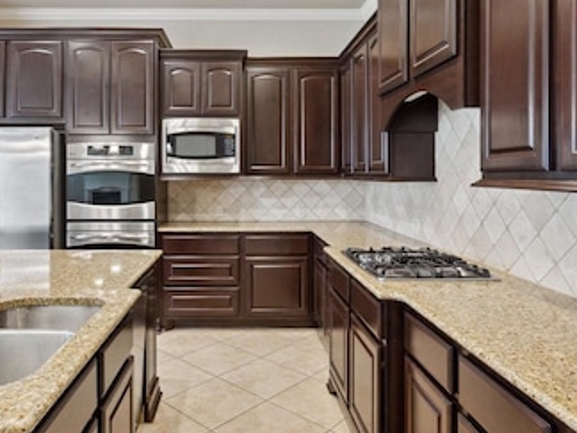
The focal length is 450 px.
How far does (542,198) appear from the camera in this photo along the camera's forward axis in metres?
1.93

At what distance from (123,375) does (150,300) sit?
0.77 metres

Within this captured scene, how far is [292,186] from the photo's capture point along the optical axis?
14.1ft

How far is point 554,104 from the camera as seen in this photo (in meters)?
1.29

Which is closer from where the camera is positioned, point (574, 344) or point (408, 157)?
point (574, 344)

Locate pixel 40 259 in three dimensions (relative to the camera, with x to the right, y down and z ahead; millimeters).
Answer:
(-1268, 211, 2153)

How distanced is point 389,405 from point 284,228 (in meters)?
2.09

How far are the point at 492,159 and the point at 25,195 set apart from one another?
123 inches

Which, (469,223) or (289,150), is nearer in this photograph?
(469,223)

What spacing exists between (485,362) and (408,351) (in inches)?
23.0

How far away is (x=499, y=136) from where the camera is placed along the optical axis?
59.6 inches

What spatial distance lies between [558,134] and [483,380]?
26.7 inches

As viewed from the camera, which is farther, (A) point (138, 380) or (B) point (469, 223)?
(B) point (469, 223)

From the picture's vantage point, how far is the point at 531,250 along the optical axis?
2.00m

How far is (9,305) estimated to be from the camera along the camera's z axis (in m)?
1.45

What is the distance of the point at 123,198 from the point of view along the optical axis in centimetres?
351

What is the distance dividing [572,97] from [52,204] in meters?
3.27

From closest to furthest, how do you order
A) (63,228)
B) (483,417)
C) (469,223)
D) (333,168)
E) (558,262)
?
1. (483,417)
2. (558,262)
3. (469,223)
4. (63,228)
5. (333,168)

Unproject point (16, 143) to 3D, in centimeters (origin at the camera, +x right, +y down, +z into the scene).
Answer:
(-209, -56, 315)

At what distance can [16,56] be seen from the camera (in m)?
3.28

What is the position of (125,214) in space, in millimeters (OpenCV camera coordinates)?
(-1344, -26, 3513)

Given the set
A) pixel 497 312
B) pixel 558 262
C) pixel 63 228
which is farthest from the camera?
pixel 63 228

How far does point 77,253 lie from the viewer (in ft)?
7.65
